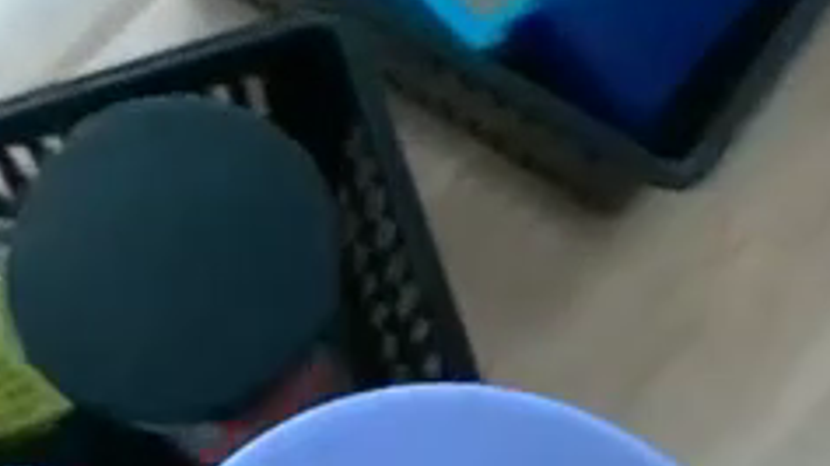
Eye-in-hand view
If the arm reached for the image centre instead of the basket at (278, 68), which way would it be off from the basket at (278, 68), left or right?

right

Which side of the image centre is crowded by the basket at (278, 68), right or left?

left

